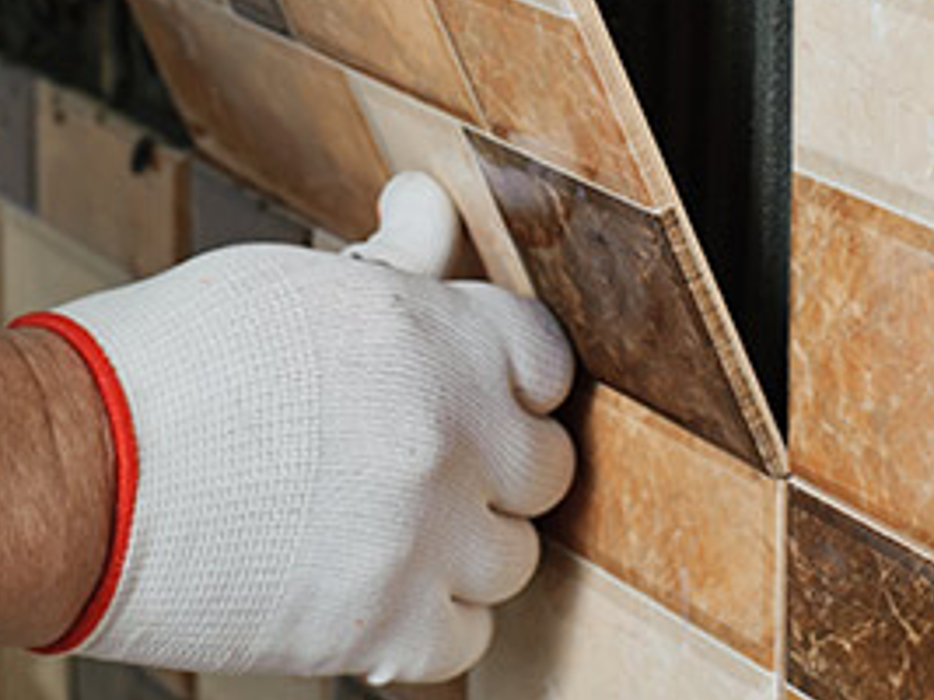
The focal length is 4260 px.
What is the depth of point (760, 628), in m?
1.004
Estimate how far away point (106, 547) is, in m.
1.007
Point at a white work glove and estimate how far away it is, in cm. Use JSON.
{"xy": [323, 456], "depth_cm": 102.3}
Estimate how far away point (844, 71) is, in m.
0.936
